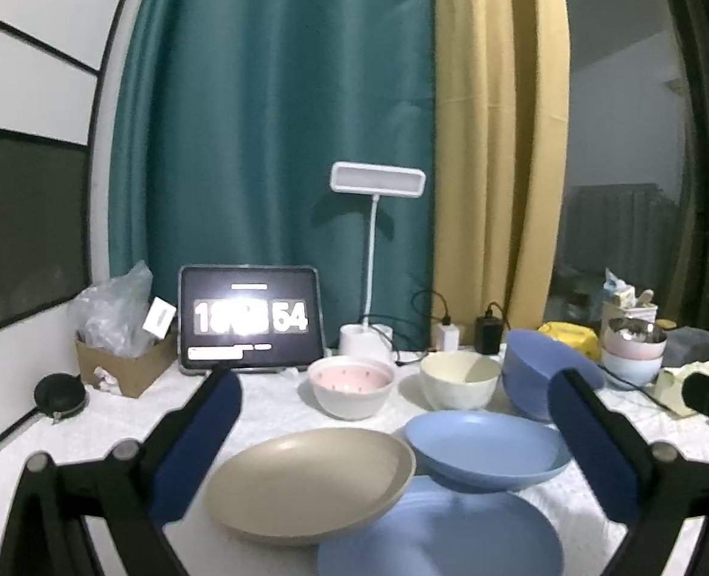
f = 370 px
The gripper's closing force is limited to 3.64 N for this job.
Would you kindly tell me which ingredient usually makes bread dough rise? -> Yeast
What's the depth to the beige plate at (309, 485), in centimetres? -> 34.4 centimetres
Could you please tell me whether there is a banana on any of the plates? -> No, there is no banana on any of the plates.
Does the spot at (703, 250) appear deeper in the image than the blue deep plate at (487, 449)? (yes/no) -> Yes
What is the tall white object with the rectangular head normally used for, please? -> Lighting a desk
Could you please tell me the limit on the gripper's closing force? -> 3.64 N
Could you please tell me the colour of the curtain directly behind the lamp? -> Teal green
